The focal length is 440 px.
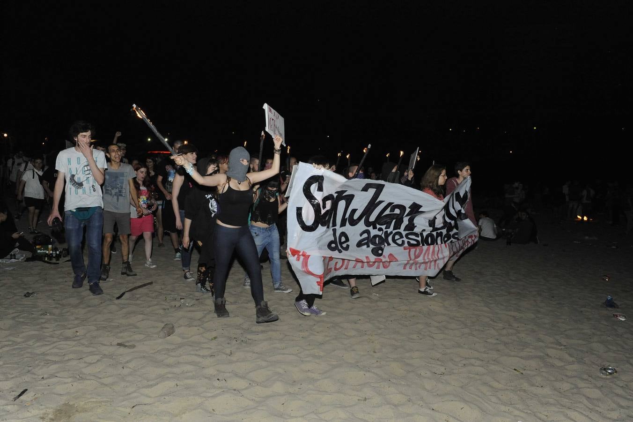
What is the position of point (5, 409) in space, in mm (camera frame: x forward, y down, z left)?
(3281, 1481, 2329)

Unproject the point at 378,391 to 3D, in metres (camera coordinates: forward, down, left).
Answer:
(3.82, 1.57, -0.54)

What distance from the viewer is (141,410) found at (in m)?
3.36

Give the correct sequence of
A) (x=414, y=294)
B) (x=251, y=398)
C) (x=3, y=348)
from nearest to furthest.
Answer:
(x=251, y=398) < (x=3, y=348) < (x=414, y=294)

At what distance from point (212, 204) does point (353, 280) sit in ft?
7.56

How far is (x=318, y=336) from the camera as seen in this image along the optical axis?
4930 millimetres

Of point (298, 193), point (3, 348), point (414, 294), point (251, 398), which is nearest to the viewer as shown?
point (251, 398)

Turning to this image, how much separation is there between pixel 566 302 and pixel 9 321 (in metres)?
7.52

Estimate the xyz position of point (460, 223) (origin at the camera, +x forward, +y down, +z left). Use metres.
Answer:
(7.02, 0.21, -2.30)

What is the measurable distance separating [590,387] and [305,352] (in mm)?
2756

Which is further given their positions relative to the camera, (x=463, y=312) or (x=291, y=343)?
(x=463, y=312)

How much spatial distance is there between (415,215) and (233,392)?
3701 mm

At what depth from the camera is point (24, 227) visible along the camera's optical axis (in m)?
11.2

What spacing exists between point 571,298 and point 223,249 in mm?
5577

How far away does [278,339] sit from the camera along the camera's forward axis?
479 centimetres

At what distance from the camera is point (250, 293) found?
6.39 meters

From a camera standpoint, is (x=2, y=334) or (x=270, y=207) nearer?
(x=2, y=334)

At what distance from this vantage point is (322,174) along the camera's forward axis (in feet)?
18.2

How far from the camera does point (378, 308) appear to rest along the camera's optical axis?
600 centimetres

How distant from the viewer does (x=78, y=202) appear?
5.55 metres

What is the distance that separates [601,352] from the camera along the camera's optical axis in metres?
4.96

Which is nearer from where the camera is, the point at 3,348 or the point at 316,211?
the point at 3,348

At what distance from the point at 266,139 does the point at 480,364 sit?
45.1m
